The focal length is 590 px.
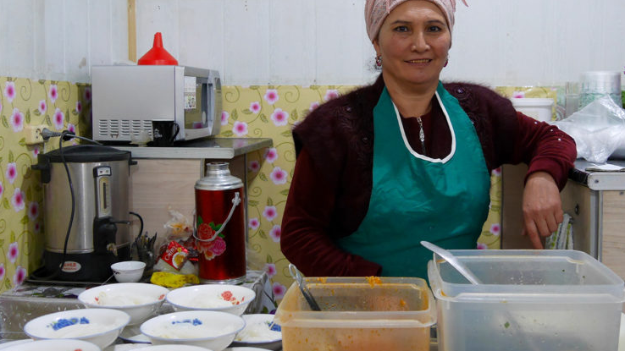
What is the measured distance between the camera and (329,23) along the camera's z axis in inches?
108

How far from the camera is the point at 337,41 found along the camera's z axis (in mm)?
2736

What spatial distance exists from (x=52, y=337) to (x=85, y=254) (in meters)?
1.02

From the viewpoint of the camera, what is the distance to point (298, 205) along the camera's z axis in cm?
140

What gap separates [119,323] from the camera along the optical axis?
1048 mm

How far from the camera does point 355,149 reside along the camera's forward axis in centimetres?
141

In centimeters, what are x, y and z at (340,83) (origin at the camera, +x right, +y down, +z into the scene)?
(13, -43, 275)

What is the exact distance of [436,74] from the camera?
1414mm

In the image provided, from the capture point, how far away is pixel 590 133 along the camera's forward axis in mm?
1751

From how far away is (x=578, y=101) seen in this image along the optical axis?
2.43m

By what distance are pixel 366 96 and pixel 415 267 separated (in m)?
0.44

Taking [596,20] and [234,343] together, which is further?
[596,20]

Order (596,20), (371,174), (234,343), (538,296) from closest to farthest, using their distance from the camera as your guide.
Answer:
(538,296), (234,343), (371,174), (596,20)

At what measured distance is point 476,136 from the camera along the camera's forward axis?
58.7 inches

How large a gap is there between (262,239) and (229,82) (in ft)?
2.49

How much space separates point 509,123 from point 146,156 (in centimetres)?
132

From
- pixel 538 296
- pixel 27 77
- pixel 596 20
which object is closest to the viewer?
pixel 538 296

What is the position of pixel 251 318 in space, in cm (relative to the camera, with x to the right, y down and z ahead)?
(-12, 27, 115)

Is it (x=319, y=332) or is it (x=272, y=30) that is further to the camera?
(x=272, y=30)

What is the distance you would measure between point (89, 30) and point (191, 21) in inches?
19.6

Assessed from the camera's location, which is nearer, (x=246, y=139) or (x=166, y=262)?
(x=166, y=262)

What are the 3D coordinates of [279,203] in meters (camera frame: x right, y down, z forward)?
(-0.16, 0.13, 2.82)

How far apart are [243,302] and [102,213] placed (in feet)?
3.18
